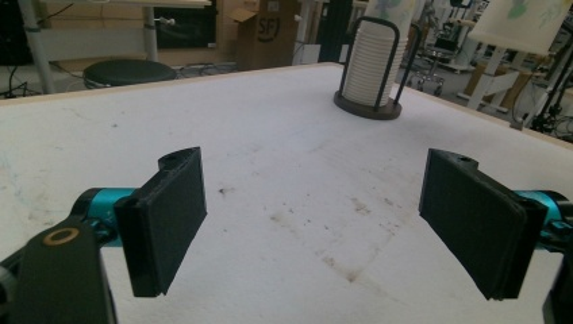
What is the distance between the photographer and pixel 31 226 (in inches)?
7.21

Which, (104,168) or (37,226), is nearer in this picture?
(37,226)

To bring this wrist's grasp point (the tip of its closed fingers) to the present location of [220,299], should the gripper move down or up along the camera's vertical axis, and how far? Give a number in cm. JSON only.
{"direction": "down", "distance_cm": 6.8}

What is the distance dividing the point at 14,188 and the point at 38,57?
1635mm

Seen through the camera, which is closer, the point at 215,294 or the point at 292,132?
the point at 215,294

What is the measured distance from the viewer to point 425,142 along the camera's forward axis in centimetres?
39.0

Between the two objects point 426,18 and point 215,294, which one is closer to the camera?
point 215,294

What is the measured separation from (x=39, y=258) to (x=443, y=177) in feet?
0.347

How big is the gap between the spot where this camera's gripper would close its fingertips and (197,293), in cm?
10.1

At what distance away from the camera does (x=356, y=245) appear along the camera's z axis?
212mm

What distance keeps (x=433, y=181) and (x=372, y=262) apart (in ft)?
0.381

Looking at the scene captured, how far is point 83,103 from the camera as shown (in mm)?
339

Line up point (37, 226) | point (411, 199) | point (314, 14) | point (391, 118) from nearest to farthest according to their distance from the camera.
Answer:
1. point (37, 226)
2. point (411, 199)
3. point (391, 118)
4. point (314, 14)

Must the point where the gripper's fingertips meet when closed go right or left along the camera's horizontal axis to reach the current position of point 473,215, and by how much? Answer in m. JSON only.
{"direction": "right", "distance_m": 0.041}

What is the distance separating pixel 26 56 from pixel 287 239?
8.737 ft

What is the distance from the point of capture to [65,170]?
0.765 feet

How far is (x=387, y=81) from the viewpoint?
407 mm

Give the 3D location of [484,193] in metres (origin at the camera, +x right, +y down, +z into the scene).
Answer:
(0.051, 0.008, 0.075)

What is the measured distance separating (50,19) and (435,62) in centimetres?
372.6

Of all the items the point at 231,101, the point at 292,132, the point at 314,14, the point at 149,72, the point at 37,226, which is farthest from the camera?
the point at 314,14

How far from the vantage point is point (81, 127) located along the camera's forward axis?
0.960ft

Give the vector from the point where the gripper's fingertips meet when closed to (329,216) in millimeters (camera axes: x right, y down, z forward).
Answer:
(24, 36, 120)

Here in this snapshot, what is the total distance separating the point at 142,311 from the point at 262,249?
0.251 feet

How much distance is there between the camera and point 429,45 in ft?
12.330

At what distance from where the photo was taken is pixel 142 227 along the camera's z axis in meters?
0.066

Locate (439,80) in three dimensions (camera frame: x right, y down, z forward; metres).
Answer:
(1.816, -0.971, 3.462)

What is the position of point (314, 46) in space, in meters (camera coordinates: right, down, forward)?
(0.217, -0.915, 2.317)
